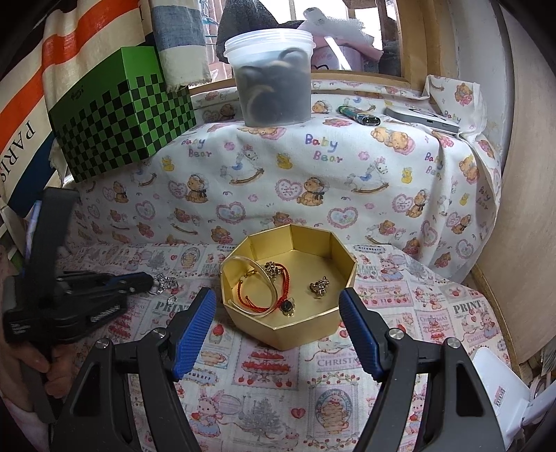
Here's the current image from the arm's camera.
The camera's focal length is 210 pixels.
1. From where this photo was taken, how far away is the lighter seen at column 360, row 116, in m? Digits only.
0.186
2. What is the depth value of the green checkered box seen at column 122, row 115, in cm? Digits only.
14.9
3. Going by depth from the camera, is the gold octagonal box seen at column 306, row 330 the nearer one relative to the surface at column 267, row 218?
Yes.
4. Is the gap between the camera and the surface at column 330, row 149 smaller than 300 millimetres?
Yes.
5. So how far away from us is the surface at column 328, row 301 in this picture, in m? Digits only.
0.193
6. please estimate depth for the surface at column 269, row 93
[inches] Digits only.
6.9
